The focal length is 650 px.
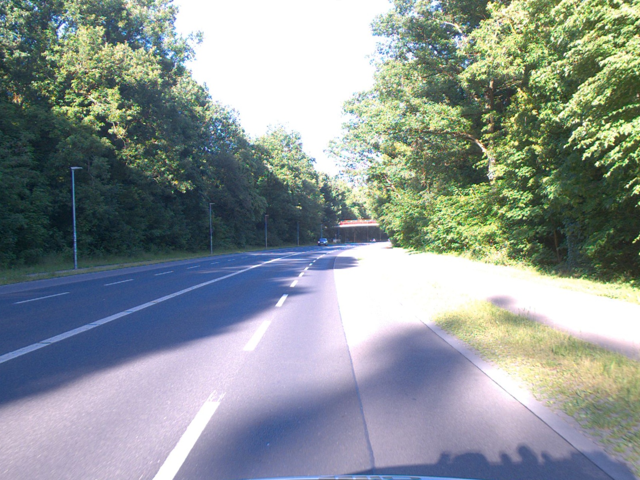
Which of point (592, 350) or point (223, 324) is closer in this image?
point (592, 350)

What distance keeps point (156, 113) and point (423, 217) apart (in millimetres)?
22999

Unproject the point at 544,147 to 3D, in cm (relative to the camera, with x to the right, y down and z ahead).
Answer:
(881, -348, 2514)

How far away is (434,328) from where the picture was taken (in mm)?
11596

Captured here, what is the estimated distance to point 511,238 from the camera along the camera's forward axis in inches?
1345

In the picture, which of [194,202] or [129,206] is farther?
[194,202]

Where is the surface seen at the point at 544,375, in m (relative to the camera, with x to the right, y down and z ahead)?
(2.58, 1.48, 7.37)

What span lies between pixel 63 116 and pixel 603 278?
111ft

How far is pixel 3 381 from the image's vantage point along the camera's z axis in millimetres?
7024

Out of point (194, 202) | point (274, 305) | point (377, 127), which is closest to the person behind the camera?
point (274, 305)

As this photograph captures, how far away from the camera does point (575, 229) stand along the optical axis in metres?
23.7

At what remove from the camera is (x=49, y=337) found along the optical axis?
32.9 feet

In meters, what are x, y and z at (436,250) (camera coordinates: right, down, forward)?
(9.86, 0.83, 54.52)

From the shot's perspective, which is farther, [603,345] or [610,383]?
[603,345]

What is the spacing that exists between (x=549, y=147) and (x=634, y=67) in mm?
13538

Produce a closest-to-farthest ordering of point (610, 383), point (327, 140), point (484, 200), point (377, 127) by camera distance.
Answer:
point (610, 383) → point (484, 200) → point (377, 127) → point (327, 140)

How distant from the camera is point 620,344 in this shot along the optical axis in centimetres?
945

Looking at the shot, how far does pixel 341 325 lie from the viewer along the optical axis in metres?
11.8

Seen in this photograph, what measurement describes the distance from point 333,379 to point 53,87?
3951 cm

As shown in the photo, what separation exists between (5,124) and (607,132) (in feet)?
110

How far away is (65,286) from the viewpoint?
21174mm

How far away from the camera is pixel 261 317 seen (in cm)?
1308

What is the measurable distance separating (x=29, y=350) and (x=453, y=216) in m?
34.7
